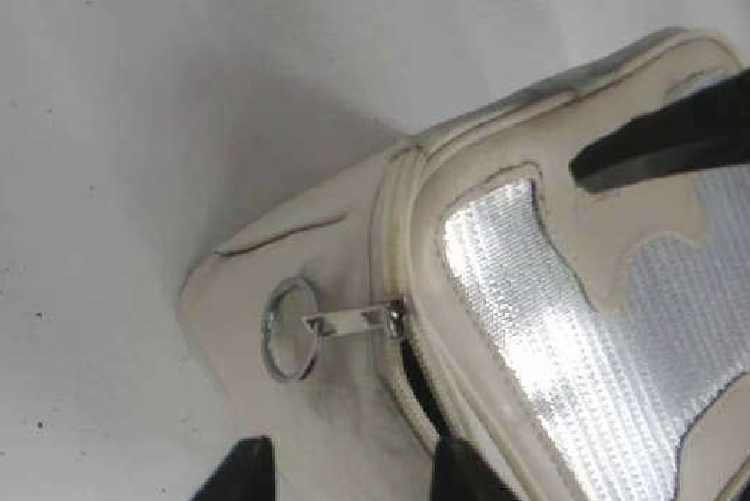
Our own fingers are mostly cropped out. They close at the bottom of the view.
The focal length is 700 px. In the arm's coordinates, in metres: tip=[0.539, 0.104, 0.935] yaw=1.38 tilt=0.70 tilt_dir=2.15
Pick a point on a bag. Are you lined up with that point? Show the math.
Bag: at (346, 474)
Where the gripper would land, going straight down: (113, 421)
Error right in the picture ≈ 0.051 m
Error up in the picture ≈ -0.012 m
Picture right, in the arm's axes = (cos(yaw), sin(yaw)) = (cos(1.38), sin(1.38)) = (0.190, 0.982)
Picture up, in the arm's axes = (-sin(yaw), cos(yaw)) = (-0.982, 0.190)
Move = error right × picture right + error up × picture up = 0.051 × (0.190, 0.982) + (-0.012) × (-0.982, 0.190) = (0.021, 0.048) m
Target = tip + move = (0.539, 0.104) + (0.021, 0.048) = (0.560, 0.152) m
Length of the move = √(0.021² + 0.048²) = 0.052 m
Lined up (within 0.02 m)? 0.052 ≥ 0.02, so no
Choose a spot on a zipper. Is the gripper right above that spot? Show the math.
Zipper: at (399, 352)
Where the gripper would land, going straight down: (113, 421)
Error right in the picture ≈ 0.033 m
Error up in the picture ≈ 0.025 m
Picture right, in the arm's axes = (cos(yaw), sin(yaw)) = (cos(1.38), sin(1.38)) = (0.190, 0.982)
Picture up, in the arm's axes = (-sin(yaw), cos(yaw)) = (-0.982, 0.190)
Move = error right × picture right + error up × picture up = 0.033 × (0.190, 0.982) + 0.025 × (-0.982, 0.190) = (-0.018, 0.037) m
Target = tip + move = (0.539, 0.104) + (-0.018, 0.037) = (0.521, 0.141) m
Length of the move = √((-0.018)² + 0.037²) = 0.041 m
Lined up (within 0.02 m)? 0.041 ≥ 0.02, so no
